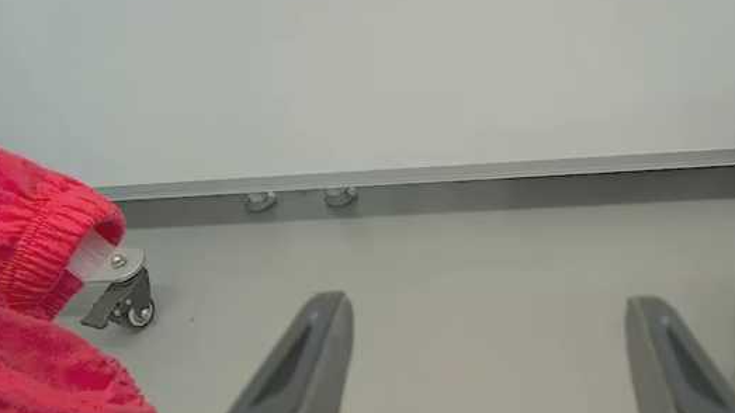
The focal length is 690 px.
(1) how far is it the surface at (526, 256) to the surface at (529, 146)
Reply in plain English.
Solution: My estimate is 0.113 m.
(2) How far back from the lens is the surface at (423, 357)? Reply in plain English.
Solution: The camera is 0.630 m from the surface at (423, 357).
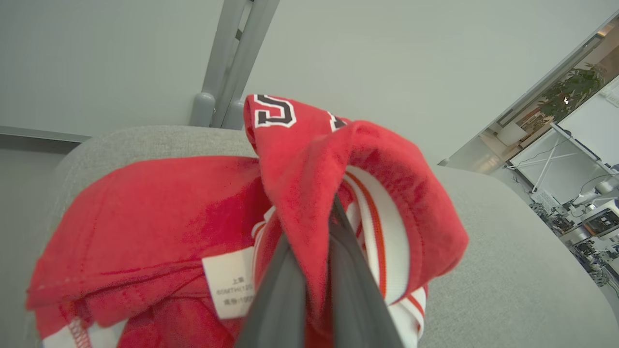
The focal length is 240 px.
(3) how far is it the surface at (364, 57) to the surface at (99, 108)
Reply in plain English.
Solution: My estimate is 0.548 m.
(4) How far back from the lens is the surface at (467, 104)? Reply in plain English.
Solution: The camera is 0.793 m from the surface at (467, 104).
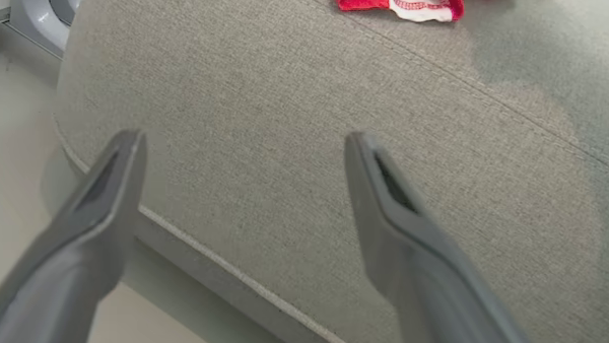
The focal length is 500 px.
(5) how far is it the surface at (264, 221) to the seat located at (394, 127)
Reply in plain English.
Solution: My estimate is 0.114 m.
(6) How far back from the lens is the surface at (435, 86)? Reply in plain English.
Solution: The camera is 0.302 m from the surface at (435, 86).
